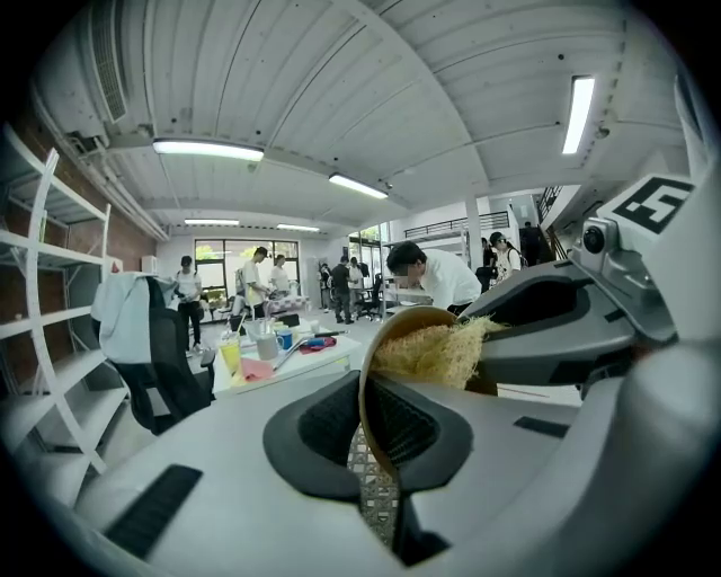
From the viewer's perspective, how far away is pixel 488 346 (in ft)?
0.252

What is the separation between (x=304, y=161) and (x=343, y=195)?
1.427 m

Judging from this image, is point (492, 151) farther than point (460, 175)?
No

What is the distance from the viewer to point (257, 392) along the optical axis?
0.460 metres

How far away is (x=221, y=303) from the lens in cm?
411.0

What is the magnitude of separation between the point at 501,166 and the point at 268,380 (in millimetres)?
3974

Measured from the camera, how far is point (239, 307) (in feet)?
7.485

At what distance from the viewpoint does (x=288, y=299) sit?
8.071 ft

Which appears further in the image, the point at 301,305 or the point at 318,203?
the point at 318,203

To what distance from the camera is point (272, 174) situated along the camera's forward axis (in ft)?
7.599

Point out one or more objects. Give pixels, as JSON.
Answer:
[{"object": "bowl", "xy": [402, 323]}, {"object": "pale fibre scrubber", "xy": [436, 353]}]

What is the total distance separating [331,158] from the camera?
2.171m

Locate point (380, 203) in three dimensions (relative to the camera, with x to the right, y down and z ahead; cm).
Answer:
(47.5, -207.0, 390.8)

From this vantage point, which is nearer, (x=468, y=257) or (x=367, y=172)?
(x=367, y=172)

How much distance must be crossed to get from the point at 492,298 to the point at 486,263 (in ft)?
12.764

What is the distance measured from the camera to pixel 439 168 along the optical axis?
95.33 inches

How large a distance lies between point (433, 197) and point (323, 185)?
2.490 metres

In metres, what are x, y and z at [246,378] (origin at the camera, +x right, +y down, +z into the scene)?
(-0.370, 0.294, 0.450)
